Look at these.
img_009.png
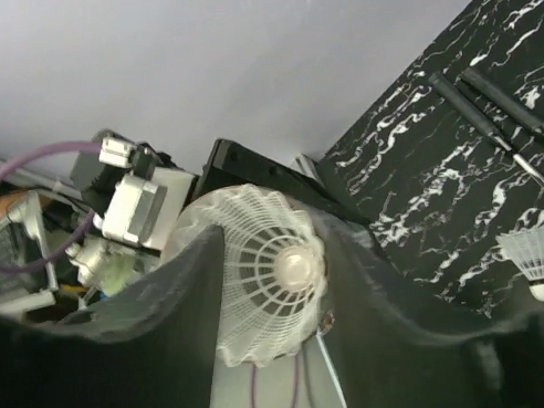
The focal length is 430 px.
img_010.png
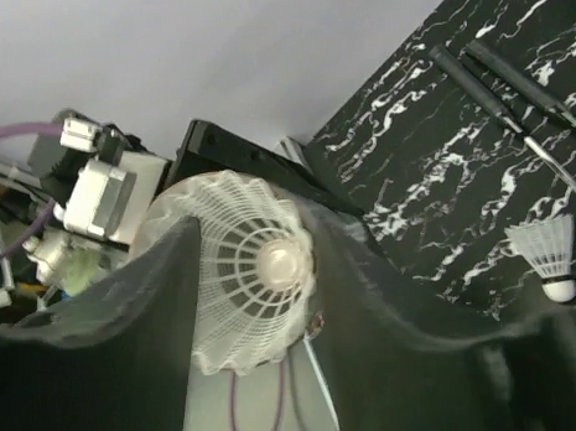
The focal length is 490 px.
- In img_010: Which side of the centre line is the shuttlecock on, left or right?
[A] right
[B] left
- A
